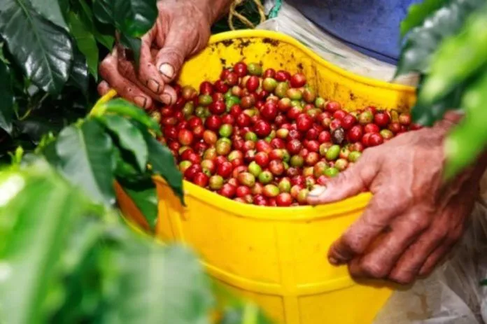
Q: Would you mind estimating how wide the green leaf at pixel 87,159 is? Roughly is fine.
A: About 61 millimetres across.
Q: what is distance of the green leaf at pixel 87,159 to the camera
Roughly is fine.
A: 1112 millimetres.
